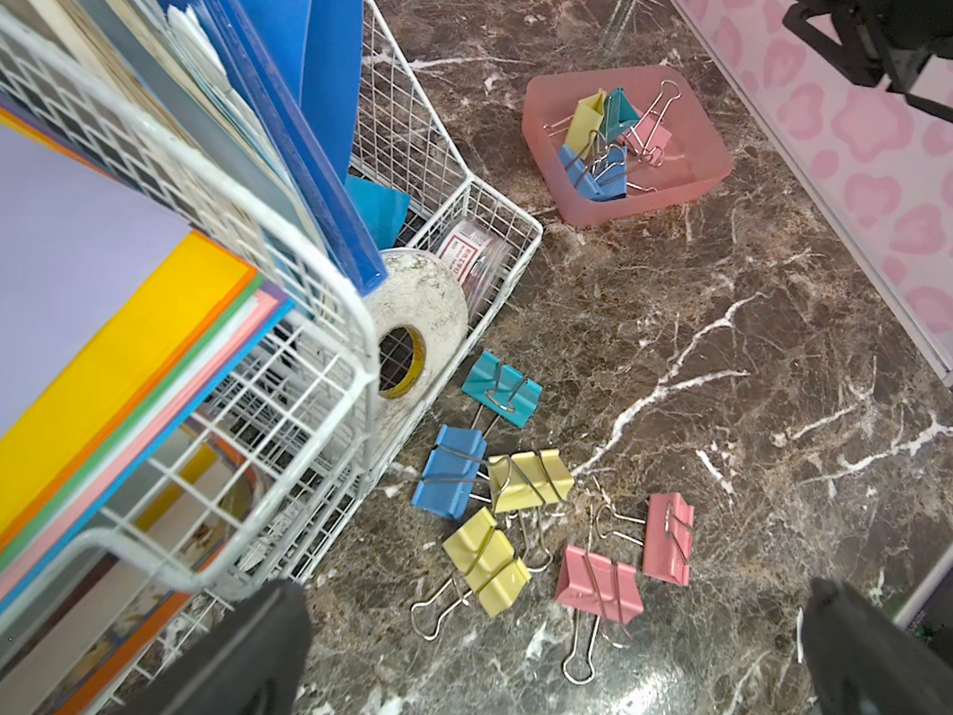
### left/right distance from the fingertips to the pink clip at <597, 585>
2.7 centimetres right

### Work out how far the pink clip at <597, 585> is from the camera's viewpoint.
about 32.3 centimetres

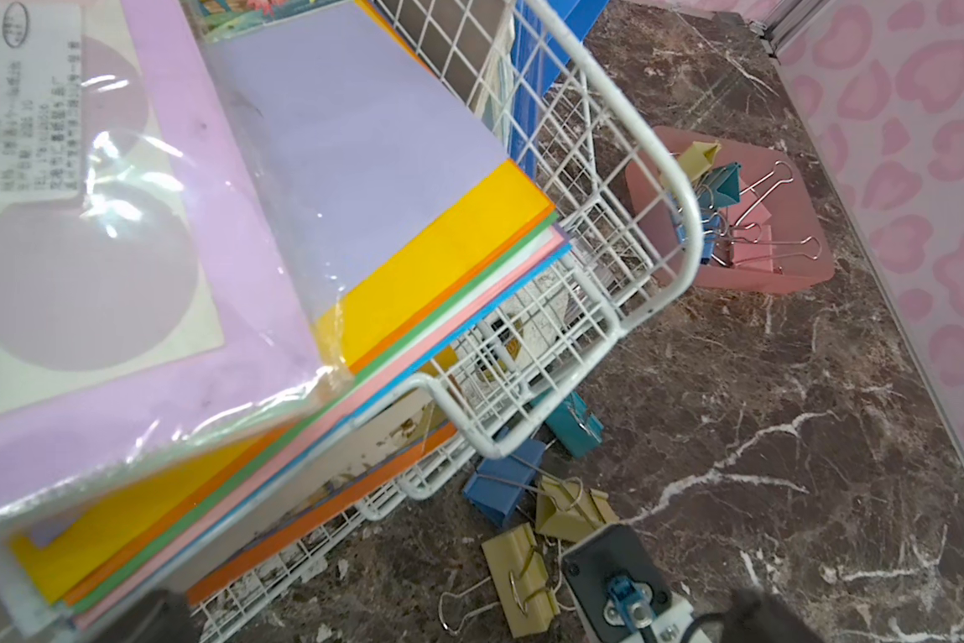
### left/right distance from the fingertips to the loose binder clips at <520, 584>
3.7 centimetres right

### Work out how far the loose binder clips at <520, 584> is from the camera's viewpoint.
about 32.5 centimetres

